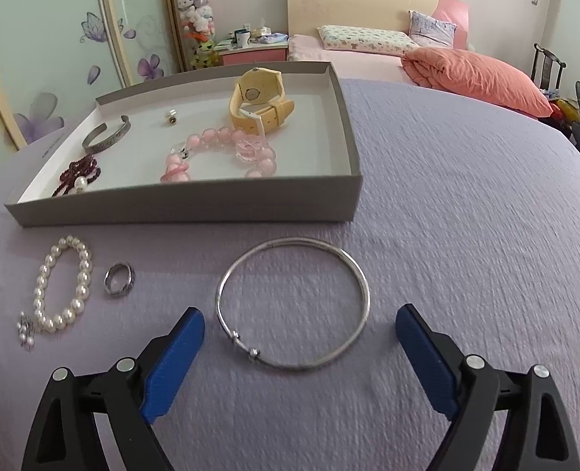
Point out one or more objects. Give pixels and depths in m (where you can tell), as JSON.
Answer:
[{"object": "yellow watch", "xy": [258, 103], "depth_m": 0.240}, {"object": "grey tray", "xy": [190, 207], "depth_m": 0.140}, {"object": "pearl bracelet", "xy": [62, 284]}, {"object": "ring", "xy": [118, 279]}, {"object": "table", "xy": [472, 216], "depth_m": 0.150}, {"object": "thin silver bangle", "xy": [293, 301]}]

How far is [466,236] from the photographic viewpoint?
5.51 inches

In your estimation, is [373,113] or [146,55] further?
[146,55]

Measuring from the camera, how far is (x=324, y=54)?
125.1 cm

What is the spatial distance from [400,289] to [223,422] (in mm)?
105

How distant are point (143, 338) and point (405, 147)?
0.747 ft

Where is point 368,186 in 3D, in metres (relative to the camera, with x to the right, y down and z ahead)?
(0.052, -0.033, 0.168)

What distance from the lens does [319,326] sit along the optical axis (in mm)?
115

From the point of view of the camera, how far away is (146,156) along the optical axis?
0.664ft

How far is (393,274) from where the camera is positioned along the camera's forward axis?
0.13m

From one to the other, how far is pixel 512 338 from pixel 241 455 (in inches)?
5.86

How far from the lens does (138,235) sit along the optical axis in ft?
0.49

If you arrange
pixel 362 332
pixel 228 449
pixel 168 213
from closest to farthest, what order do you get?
1. pixel 228 449
2. pixel 362 332
3. pixel 168 213

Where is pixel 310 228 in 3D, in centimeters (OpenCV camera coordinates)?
(1.1, -0.4, 14.8)

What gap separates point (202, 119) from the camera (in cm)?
23.1

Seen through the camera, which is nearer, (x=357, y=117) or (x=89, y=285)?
(x=89, y=285)

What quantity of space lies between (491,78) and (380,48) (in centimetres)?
79.8

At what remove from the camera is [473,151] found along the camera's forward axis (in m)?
0.20
